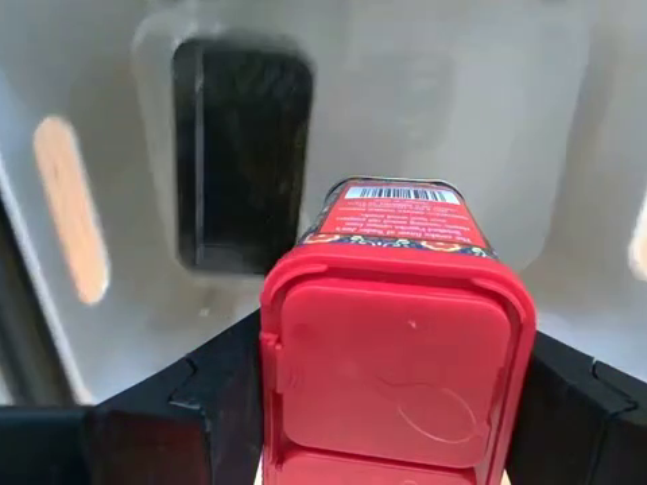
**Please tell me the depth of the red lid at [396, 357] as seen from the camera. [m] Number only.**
0.074

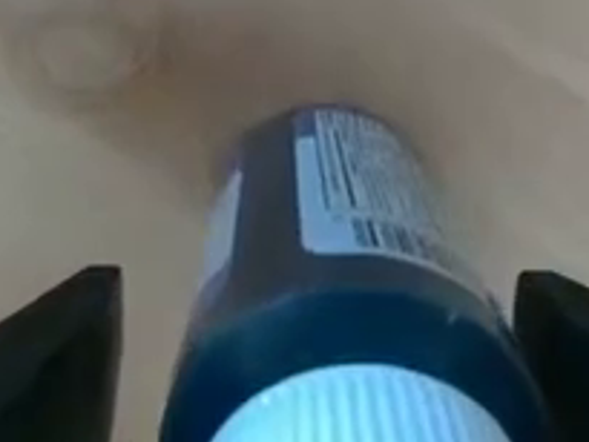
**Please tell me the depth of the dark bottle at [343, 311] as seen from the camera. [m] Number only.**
0.077

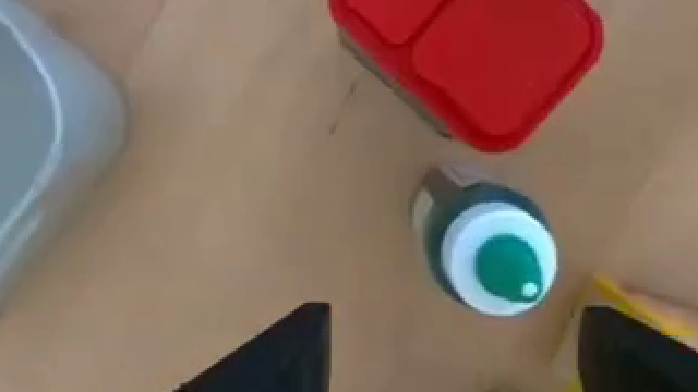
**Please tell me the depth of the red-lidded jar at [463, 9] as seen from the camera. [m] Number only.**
0.179

